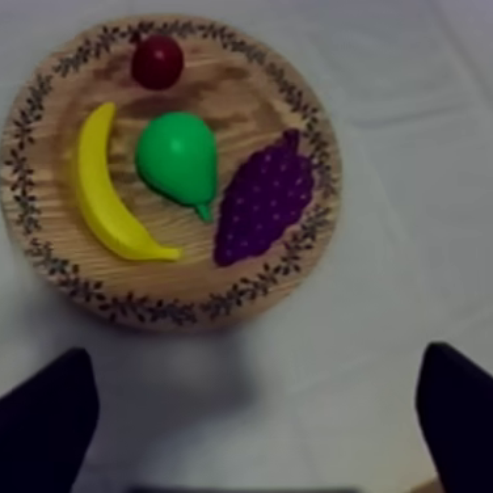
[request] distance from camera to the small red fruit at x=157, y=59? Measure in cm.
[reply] From the viewpoint of this photo, the small red fruit at x=157, y=59 is 41.0 cm away.
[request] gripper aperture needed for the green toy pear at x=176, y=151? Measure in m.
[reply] The width of the green toy pear at x=176, y=151 is 0.064 m.
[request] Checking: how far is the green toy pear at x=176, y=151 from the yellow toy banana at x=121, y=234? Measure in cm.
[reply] The distance from the green toy pear at x=176, y=151 to the yellow toy banana at x=121, y=234 is 7.6 cm.
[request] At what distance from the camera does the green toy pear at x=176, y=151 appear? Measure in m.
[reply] In camera coordinates, the green toy pear at x=176, y=151 has a depth of 0.383 m.
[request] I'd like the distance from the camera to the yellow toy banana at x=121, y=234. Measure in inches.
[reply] In camera coordinates, the yellow toy banana at x=121, y=234 has a depth of 14.6 in.
